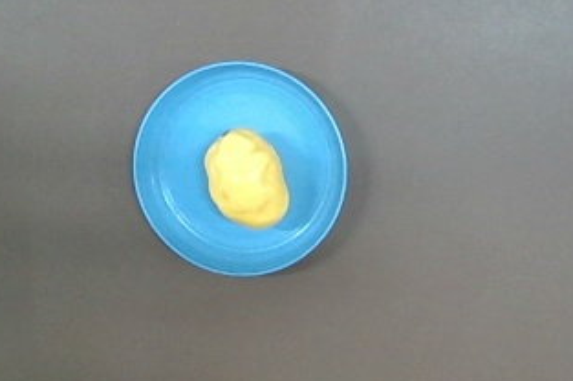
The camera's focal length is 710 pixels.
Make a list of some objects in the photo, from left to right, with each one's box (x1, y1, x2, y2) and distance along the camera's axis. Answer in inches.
1. blue plate: [134, 62, 348, 277], 25.8 in
2. yellow food piece: [205, 128, 289, 229], 24.2 in

